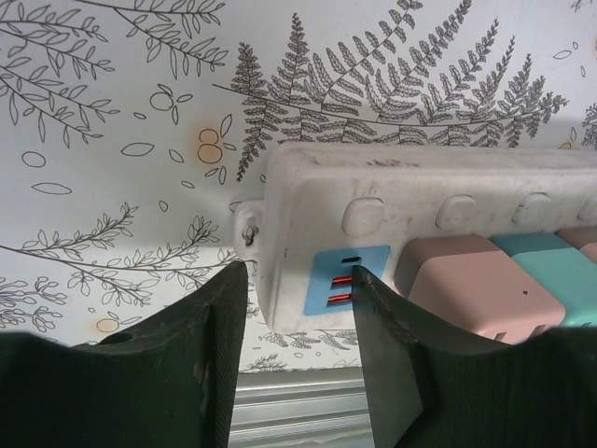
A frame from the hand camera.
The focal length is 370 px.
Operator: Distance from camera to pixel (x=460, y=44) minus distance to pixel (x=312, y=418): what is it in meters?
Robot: -0.127 m
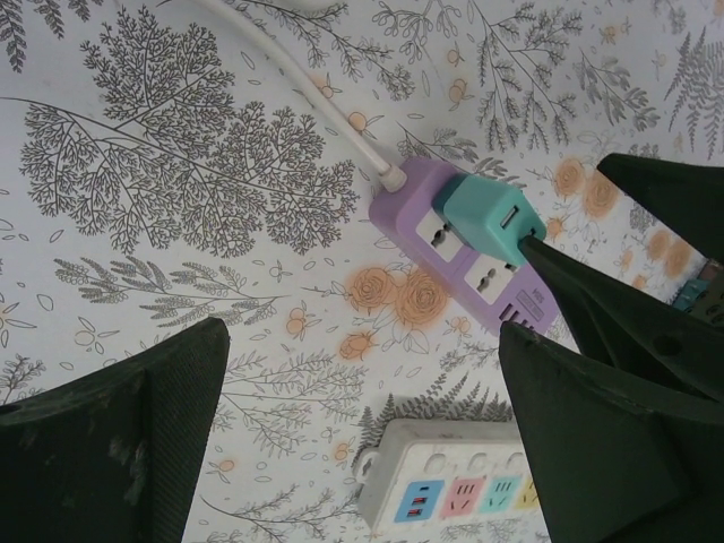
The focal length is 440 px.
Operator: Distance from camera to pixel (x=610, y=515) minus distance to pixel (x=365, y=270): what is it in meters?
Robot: -0.192 m
